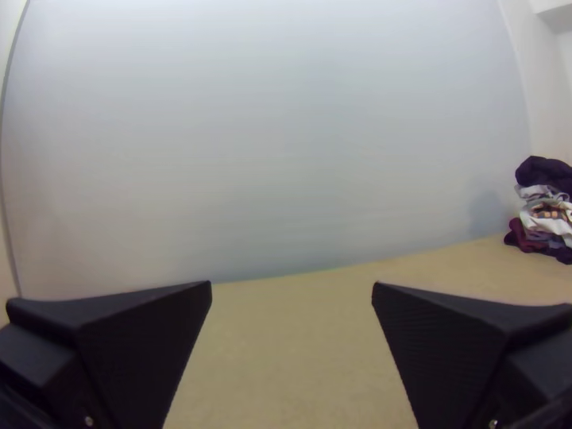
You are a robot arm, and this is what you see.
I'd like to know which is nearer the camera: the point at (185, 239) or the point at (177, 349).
The point at (177, 349)
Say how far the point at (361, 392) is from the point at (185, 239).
~45.4cm
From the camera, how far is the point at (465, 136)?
~67.9cm
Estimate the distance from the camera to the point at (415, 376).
~6.9cm
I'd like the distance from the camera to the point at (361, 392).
~22.2cm
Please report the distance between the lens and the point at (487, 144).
~70.5cm
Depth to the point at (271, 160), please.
~57.0cm
